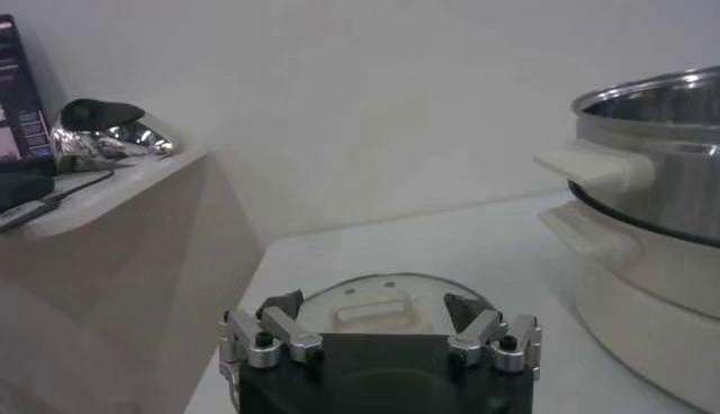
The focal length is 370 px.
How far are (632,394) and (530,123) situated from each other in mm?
459

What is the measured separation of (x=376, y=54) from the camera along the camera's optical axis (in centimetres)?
61.1

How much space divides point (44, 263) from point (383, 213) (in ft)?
2.336

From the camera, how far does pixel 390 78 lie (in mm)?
623

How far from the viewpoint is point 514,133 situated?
2.128 feet

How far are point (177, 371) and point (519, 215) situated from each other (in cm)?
82.1

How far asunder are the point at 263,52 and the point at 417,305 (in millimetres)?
472

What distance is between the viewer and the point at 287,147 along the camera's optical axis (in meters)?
0.669

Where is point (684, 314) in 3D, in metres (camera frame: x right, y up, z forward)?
(0.227, -0.074, 0.258)

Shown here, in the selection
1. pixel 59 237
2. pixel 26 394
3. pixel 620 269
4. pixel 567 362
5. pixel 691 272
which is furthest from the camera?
pixel 26 394

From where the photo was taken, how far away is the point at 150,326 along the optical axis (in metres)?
0.811

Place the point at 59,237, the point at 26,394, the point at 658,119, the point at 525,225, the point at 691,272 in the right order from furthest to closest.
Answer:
the point at 26,394
the point at 59,237
the point at 525,225
the point at 658,119
the point at 691,272

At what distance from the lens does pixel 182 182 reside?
69.6 centimetres

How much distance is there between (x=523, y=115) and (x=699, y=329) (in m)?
0.458

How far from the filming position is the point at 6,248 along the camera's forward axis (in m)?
0.752

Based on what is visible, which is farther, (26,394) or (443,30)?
(26,394)

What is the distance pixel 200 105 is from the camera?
646mm

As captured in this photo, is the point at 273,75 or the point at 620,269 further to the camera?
the point at 273,75

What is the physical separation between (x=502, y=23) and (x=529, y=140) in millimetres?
200

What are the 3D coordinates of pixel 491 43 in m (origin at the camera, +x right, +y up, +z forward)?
(0.210, 0.269, 0.600)

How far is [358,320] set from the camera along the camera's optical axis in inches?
15.23

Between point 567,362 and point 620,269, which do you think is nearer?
point 620,269

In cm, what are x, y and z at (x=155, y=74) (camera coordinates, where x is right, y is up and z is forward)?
(-35.4, 22.9, 63.0)
